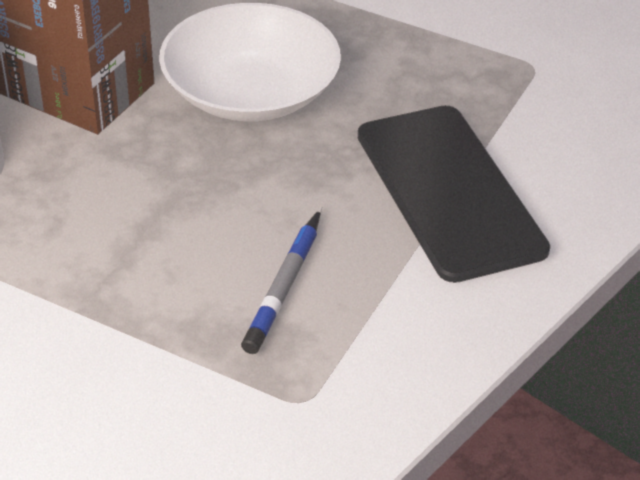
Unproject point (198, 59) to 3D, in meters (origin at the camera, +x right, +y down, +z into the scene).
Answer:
(-0.084, -0.125, 0.976)

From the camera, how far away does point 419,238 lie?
0.86 metres

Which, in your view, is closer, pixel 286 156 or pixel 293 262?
pixel 293 262

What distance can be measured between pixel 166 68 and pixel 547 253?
0.28 meters

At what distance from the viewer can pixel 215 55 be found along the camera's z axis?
3.228 feet

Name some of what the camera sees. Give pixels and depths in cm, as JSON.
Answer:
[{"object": "bowl", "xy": [250, 60], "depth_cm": 98.7}]

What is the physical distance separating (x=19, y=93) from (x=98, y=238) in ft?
0.48

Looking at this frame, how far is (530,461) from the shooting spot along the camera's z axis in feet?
6.31

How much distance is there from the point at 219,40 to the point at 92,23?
0.432ft

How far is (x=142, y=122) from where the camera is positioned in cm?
94.2

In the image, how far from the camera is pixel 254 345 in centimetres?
78.9

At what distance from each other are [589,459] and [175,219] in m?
1.19

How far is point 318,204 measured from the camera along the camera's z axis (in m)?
0.89

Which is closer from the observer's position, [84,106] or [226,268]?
[226,268]

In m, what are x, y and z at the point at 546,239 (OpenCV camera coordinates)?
(0.138, 0.000, 0.857)

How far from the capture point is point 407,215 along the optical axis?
0.87 m

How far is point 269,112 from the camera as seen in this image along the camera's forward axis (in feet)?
2.98

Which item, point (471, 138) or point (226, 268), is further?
point (471, 138)
